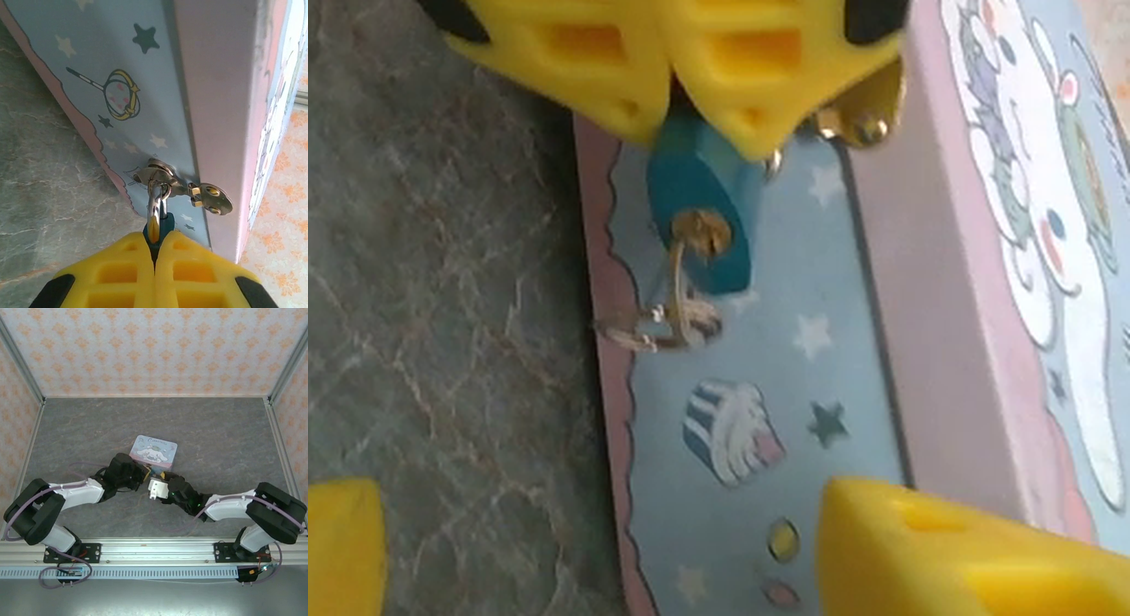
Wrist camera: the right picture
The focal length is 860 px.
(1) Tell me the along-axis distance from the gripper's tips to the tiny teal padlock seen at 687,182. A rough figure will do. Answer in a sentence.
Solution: Along the gripper's pointing direction, the tiny teal padlock seen at 687,182 lies ahead of the fingertips by 3 cm.
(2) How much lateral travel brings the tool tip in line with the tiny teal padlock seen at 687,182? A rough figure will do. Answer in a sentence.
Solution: Relative to the jaws, the side-to-side position of the tiny teal padlock seen at 687,182 is 1 cm right.
